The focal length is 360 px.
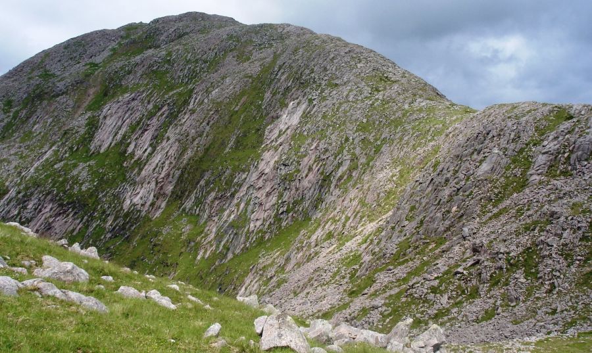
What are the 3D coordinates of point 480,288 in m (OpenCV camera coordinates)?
(13.82, 8.38, 27.06)

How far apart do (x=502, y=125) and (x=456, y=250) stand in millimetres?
16450

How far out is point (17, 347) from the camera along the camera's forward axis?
8578 millimetres

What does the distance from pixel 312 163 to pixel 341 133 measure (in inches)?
309

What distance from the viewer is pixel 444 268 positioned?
30.5 metres

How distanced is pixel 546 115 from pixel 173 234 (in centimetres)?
7023

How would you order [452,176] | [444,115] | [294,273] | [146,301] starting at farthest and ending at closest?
[444,115]
[294,273]
[452,176]
[146,301]

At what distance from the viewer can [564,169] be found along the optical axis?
3042cm

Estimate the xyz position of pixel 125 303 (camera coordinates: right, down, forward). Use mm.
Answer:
(-6534, 4878, 13883)

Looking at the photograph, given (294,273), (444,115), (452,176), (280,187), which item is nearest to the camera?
(452,176)

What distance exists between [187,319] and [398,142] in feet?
161

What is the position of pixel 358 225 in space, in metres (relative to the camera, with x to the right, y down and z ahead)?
(8.19, 6.43, 47.12)

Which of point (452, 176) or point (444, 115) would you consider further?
point (444, 115)

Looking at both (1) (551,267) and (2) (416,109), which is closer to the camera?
(1) (551,267)

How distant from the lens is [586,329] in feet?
66.9

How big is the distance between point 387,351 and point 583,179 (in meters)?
23.7

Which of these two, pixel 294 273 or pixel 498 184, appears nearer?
pixel 498 184

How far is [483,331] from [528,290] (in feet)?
14.8

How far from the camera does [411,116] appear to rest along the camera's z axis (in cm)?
6216

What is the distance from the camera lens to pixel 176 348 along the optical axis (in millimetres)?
10891

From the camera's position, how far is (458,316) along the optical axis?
85.3 feet

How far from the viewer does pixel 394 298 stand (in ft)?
102

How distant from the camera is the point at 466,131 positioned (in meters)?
44.1
